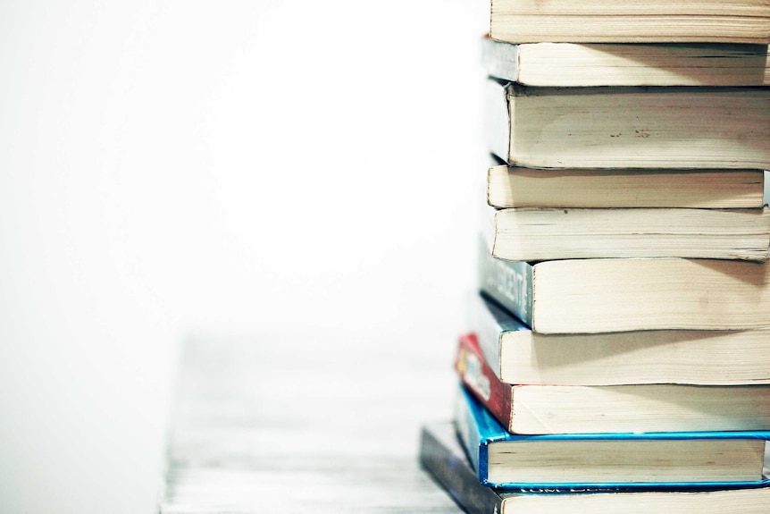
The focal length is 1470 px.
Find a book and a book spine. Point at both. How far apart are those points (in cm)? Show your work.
Book: pixel (625, 187), depth ≈ 56.2 cm
Book spine: pixel (471, 435), depth ≈ 60.5 cm
Difference across the image ≈ 11.5 cm
Depth difference = 60.5 - 56.2 = 4.3 cm
Distance = √(difference across the image² + depth difference²) = √(11.5² + 4.3²) = 12.3 cm
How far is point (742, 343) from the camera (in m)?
0.573
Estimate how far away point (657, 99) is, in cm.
55.7
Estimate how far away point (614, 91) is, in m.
0.554
